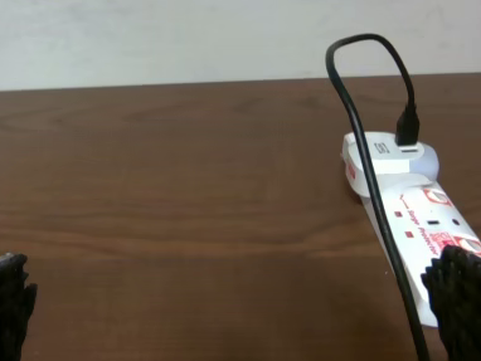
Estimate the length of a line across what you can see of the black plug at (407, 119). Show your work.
Actual size: about 3.3 cm
Edges: (407, 105), (407, 145)
Size in pixels = 145 - 105 = 40 px
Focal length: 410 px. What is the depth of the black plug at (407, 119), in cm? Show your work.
Distance = focal length * actual size / size in pixels = 410 * 3.3 / 40 = 33.8 cm
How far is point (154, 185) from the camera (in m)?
0.406
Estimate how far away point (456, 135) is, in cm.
45.1
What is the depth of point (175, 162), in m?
0.440
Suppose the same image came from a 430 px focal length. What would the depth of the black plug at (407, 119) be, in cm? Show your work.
Distance = focal length * actual size / size in pixels = 430 * 3.3 / 40 = 35.5 cm
